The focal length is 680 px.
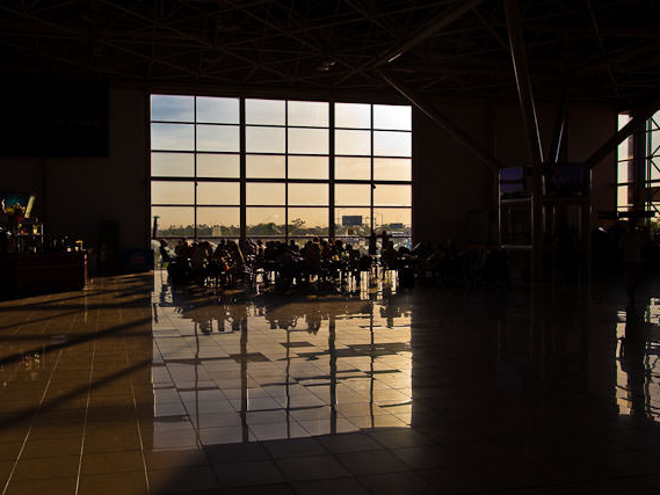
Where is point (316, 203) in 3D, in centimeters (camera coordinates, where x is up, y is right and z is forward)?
(168, -53, 2574)

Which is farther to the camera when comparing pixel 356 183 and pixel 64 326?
pixel 356 183

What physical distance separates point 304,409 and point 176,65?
19.7 m

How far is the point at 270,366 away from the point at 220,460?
267 centimetres

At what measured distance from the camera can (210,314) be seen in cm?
1068

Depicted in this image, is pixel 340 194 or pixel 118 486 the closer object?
pixel 118 486

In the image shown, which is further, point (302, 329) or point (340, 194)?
point (340, 194)

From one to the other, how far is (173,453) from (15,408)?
5.61 feet

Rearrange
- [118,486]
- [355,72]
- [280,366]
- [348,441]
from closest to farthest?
[118,486] → [348,441] → [280,366] → [355,72]

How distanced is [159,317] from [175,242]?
14.2 metres

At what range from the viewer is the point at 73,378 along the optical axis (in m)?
5.97

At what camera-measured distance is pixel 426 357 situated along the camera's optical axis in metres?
6.96

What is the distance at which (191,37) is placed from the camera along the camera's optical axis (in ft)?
61.9

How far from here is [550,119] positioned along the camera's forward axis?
92.9 feet

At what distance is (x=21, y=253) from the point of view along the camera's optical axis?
14.2 meters

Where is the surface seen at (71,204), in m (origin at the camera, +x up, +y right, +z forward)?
(1.49, -8.96, 23.25)

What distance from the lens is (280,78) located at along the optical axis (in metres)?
24.6

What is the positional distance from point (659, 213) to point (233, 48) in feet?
55.8

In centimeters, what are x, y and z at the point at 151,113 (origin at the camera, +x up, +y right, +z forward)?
(482, -639, 2407)

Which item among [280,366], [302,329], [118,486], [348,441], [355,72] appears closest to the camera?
[118,486]

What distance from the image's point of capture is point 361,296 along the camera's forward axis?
14019 millimetres

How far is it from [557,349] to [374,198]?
19.1 meters

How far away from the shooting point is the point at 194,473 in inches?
141
